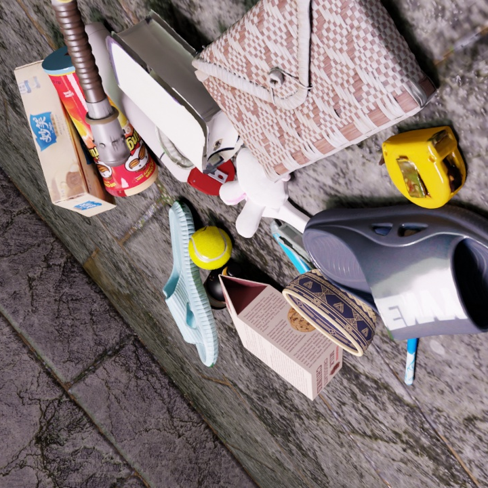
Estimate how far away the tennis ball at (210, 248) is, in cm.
93.4
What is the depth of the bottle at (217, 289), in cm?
100.4
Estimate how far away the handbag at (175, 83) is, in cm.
67.7
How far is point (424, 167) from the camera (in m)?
0.453
